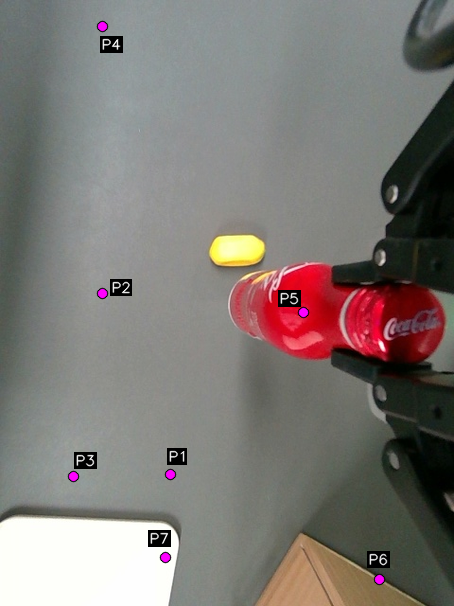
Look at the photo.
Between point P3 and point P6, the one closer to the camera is point P3.
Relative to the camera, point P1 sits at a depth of 557 mm.
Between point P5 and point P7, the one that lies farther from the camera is point P7.
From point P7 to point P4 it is 794 mm.
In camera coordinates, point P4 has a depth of 519 mm.
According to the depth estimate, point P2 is 530 mm from the camera.
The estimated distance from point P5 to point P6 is 688 mm.
